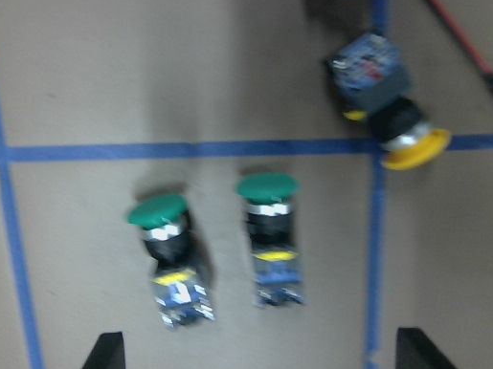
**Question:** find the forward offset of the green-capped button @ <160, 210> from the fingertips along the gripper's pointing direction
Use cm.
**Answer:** About 10.6 cm.

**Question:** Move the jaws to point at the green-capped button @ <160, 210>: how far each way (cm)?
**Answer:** It needs 5.0 cm left and 2.8 cm up.

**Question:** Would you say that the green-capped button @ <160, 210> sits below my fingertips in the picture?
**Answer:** No.

